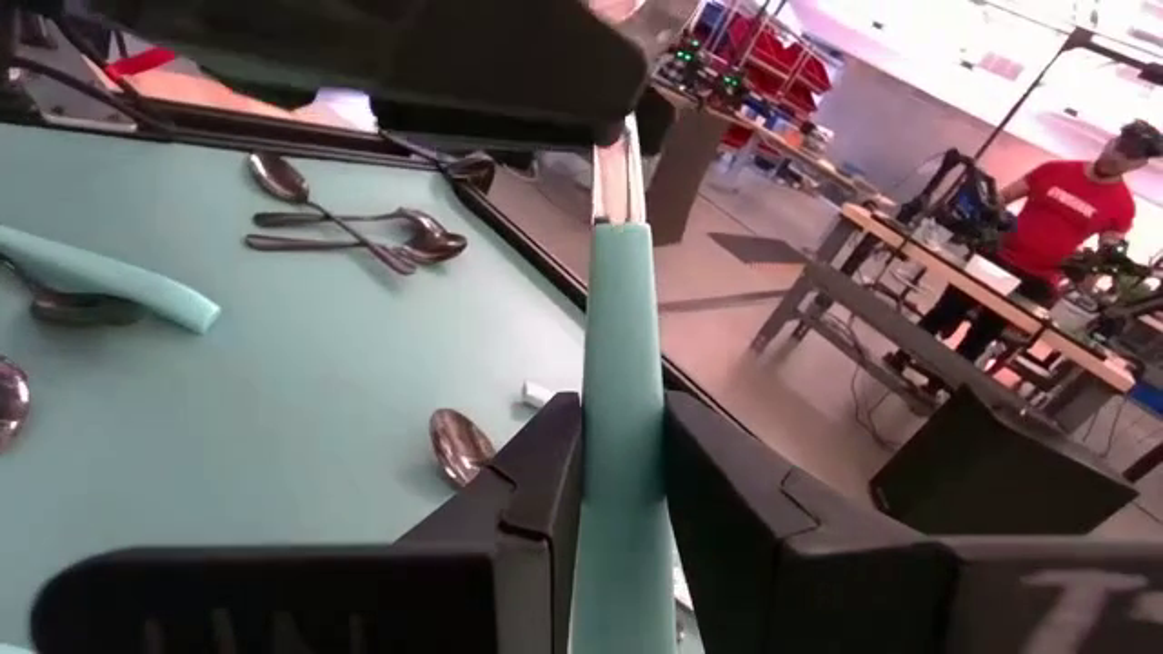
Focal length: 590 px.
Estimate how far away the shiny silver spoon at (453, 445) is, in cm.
31.2
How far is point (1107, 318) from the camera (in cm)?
247.9
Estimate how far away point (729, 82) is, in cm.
382.5
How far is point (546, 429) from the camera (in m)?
0.087
